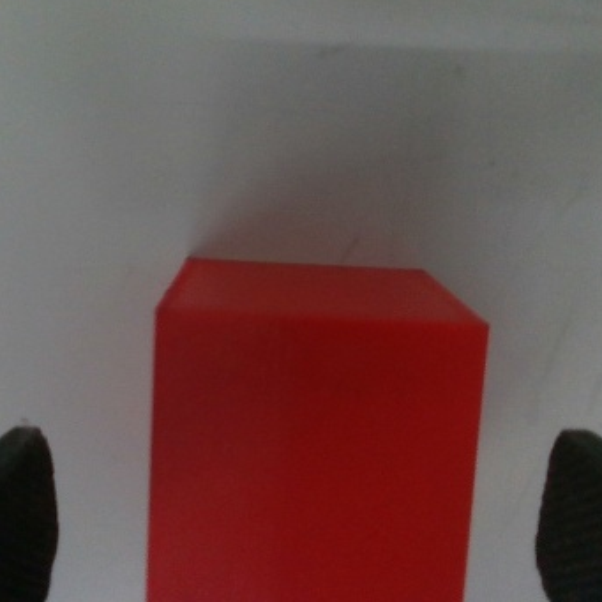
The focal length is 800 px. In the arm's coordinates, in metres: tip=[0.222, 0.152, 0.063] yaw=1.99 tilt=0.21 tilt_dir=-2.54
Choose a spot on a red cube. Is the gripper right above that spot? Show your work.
Red cube: pixel (316, 435)
Going straight down, the gripper lands at: (297, 489)
Error right in the image ≈ 0.003 m
Error up in the image ≈ 0.009 m
Image right, in the arm's axes = (cos(yaw), sin(yaw)) = (cos(1.99), sin(1.99)) = (-0.407, 0.913)
Image up, in the arm's axes = (-sin(yaw), cos(yaw)) = (-0.913, -0.407)
Move = error right × image right + error up × image up = 0.003 × (-0.407, 0.913) + 0.009 × (-0.913, -0.407) = (-0.009, -0.001) m
Target = tip + move = (0.222, 0.152) + (-0.009, -0.001) = (0.213, 0.151) m
Length of the move = √((-0.009)² + (-0.001)²) = 0.009 m
Lined up (within 0.02 m)? 0.009 < 0.02, so yes
